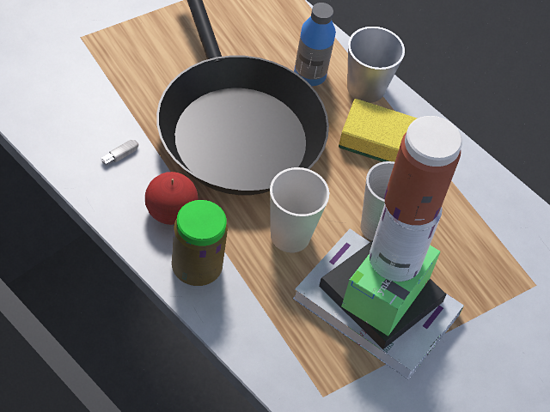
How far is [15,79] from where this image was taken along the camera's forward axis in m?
1.761

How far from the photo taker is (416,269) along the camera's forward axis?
1485 millimetres

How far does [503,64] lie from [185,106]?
5.111 ft

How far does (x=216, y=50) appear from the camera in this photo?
1.771 metres

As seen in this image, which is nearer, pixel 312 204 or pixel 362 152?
pixel 312 204

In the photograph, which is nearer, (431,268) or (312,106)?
(431,268)

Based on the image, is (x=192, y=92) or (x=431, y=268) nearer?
(x=431, y=268)

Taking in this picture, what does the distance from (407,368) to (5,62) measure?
2.405 ft

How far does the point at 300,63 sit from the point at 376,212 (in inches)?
11.78

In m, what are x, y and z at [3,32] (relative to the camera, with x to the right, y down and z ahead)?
(-0.399, -0.256, 1.810)

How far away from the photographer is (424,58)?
3110 millimetres

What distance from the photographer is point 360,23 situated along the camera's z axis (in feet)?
10.356

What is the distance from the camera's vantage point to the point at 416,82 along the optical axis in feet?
10.041

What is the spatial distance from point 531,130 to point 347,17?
0.556m

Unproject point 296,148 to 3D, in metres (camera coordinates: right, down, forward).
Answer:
(0.031, -0.081, 1.738)

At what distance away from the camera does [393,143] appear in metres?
1.719

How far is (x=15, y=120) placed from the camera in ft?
5.640
